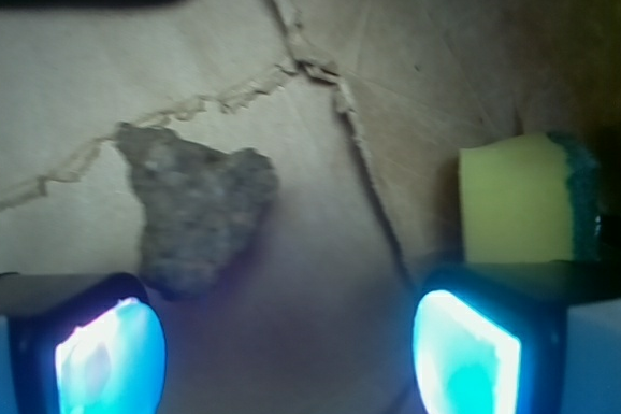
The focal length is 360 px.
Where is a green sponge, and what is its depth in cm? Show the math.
Location: (528, 186)
Endpoints: (461, 197), (595, 197)
Span in pixels = 595 - 461 = 134 px
True span ≈ 2.8 cm
Depth = focal length * true span / span in pixels = 360 * 2.8 / 134 = 7.5 cm
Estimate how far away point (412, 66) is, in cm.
11.7
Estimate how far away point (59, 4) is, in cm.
9.6
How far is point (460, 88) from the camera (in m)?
0.121
